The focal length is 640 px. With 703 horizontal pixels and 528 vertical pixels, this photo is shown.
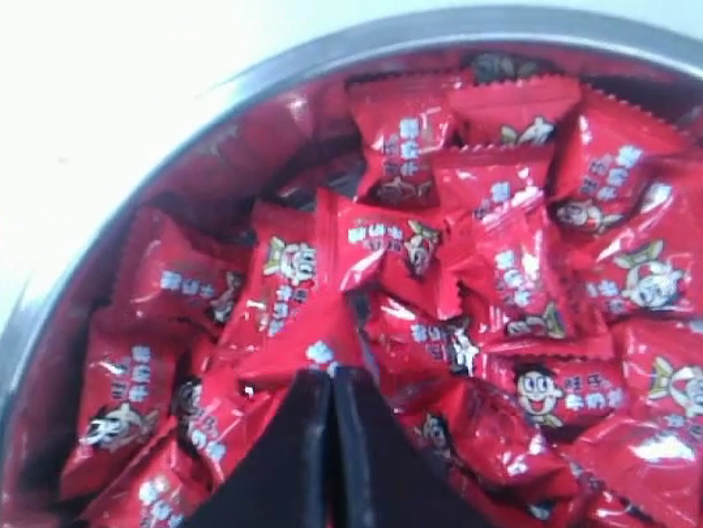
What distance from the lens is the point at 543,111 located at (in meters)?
0.149

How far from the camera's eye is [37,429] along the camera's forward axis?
0.494 ft

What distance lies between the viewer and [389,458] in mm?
85

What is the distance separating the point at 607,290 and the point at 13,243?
16.0 cm

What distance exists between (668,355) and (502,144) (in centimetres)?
6.1

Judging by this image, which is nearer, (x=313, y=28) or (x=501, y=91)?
(x=501, y=91)

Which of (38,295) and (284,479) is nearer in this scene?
(284,479)

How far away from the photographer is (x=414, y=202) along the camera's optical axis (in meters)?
0.165

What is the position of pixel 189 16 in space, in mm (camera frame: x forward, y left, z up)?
(186, 47, 73)

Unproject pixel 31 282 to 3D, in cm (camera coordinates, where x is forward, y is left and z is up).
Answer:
(14.5, 7.2, -0.4)

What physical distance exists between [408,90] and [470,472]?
91 mm

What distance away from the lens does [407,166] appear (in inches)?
6.25

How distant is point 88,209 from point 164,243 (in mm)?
20

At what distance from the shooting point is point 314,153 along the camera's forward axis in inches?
6.64

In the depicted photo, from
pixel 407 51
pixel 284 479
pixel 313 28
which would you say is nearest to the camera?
pixel 284 479

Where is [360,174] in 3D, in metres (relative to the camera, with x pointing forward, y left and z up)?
(0.169, -0.002, 0.024)

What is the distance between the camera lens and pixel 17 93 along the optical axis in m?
0.187

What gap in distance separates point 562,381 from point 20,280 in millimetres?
149

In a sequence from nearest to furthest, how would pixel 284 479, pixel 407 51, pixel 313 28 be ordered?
pixel 284 479
pixel 407 51
pixel 313 28

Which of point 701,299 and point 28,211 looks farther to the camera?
point 28,211

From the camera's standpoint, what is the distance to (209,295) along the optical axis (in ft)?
0.530

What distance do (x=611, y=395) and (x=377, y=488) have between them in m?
0.097

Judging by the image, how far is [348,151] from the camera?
0.169 meters
